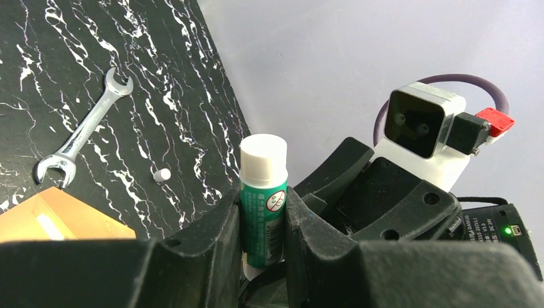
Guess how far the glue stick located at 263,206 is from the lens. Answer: Its depth is about 11.1 cm.
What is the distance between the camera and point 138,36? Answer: Roughly 52.7 cm.
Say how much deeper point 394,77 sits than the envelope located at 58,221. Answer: Something like 26.7 cm.
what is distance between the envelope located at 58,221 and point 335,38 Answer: ~62.5 cm
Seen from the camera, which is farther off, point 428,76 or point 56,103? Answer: I'd go with point 428,76.
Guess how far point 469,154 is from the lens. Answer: The camera is 17.6 cm from point 469,154.
